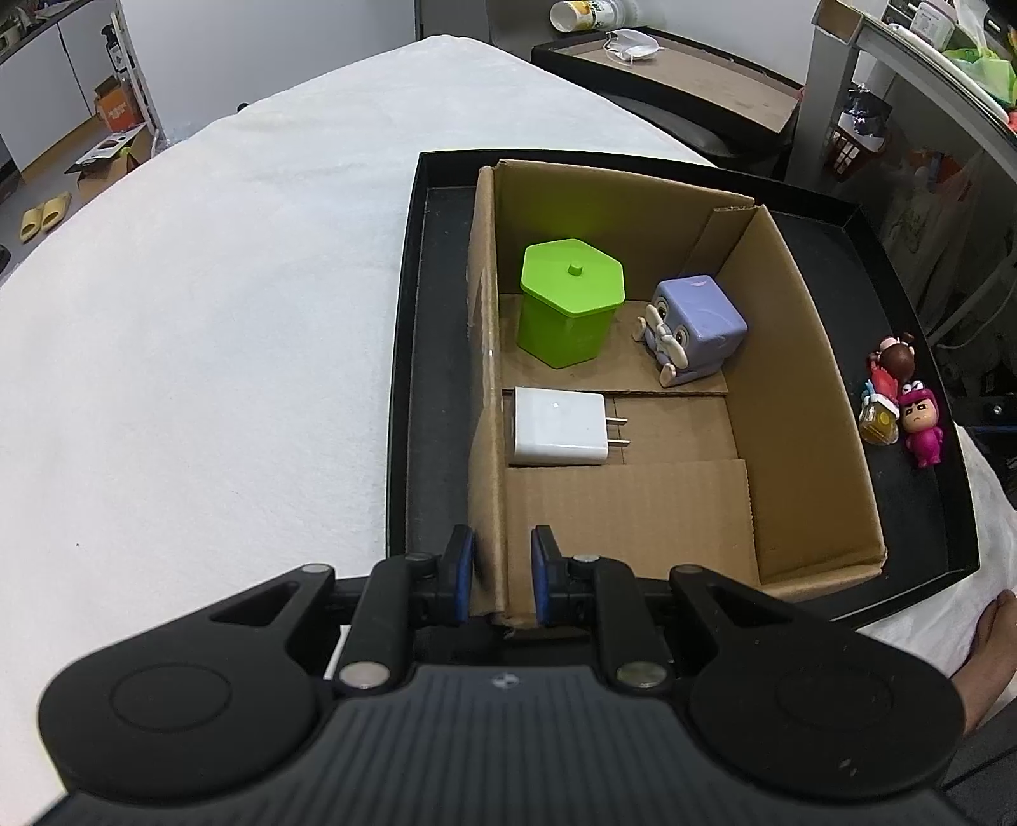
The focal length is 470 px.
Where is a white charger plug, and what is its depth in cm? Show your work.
Location: (559, 426)
Endpoints: (570, 464), (572, 391)
Span in the image = √((572 - 570)² + (464 - 391)²) = 73 px
Physical span ≈ 3.8 cm
Depth = focal length × physical span / span in the image = 470 × 3.8 / 73 = 24.5 cm
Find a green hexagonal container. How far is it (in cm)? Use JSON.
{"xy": [573, 288], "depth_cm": 22.9}
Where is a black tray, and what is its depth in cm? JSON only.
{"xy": [863, 311], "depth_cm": 32.6}
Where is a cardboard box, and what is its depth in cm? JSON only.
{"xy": [743, 474], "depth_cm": 24.2}
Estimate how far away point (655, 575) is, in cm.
22.2
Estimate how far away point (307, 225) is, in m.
0.334
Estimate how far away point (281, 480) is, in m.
0.243
